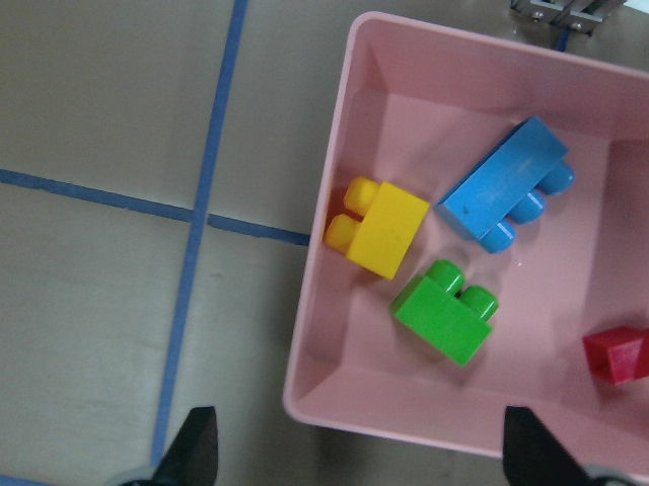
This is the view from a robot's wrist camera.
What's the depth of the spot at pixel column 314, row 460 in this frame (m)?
0.404 m
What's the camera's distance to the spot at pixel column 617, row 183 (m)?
0.389 m
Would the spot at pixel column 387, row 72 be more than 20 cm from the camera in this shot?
yes
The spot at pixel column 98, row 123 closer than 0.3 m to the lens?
no
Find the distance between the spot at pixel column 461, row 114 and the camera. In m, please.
0.386 m
